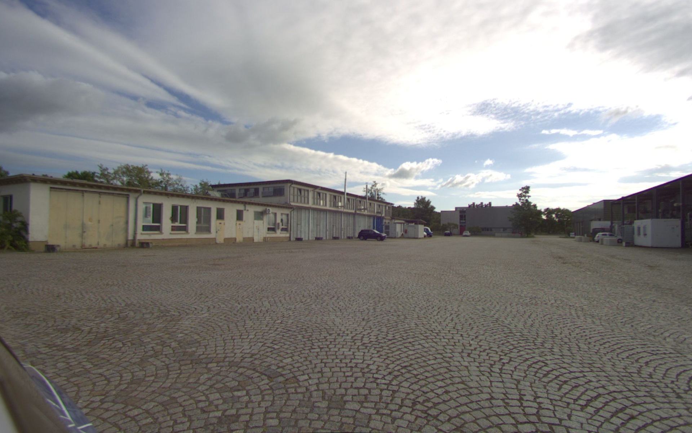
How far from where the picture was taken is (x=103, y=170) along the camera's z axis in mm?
75883

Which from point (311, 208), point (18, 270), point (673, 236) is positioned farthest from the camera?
point (311, 208)

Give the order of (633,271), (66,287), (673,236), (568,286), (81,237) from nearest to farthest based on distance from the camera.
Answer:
(66,287) < (568,286) < (633,271) < (81,237) < (673,236)

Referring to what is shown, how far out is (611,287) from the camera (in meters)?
10.1

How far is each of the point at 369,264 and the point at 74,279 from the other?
10072mm

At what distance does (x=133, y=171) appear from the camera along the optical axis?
77.4 m

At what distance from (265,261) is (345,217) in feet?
141

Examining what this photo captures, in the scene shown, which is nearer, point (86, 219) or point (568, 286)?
point (568, 286)

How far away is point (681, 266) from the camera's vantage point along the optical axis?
1721 cm

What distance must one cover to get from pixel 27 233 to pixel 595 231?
75723 millimetres

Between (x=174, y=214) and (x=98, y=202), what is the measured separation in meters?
7.12

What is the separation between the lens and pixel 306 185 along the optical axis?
155 feet

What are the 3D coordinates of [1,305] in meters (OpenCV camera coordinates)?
(-6.42, 1.66, 6.81)

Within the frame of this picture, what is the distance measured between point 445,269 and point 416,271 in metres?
1.83

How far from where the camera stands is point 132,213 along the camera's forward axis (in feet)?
84.8

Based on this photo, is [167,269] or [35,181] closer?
[167,269]

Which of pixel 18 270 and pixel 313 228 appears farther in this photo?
pixel 313 228

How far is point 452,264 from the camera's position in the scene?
16.5 m

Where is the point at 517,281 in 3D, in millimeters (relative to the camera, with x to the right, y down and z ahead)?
(5335, 1931, 10844)

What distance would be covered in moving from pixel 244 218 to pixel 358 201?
3063 centimetres

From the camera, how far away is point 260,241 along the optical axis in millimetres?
38726

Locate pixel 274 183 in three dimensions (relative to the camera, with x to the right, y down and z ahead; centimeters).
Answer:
(-816, -385, 4460)

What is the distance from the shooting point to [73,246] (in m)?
22.5
